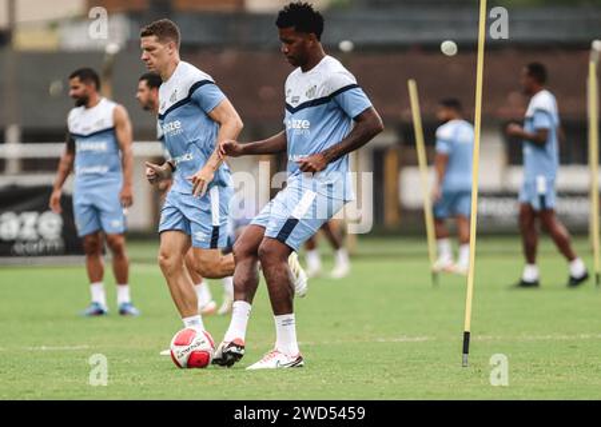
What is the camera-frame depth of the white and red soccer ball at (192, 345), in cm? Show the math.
Edge pixels: (169, 347), (214, 347)
True span across the view ≈ 31.2 cm
Span in pixels = 214 − 169 = 45 px
Focal length ≈ 1580 px
Distance = focal length × true span ÷ span in pixels = 1580 × 31.2 ÷ 45 = 1095.5 cm
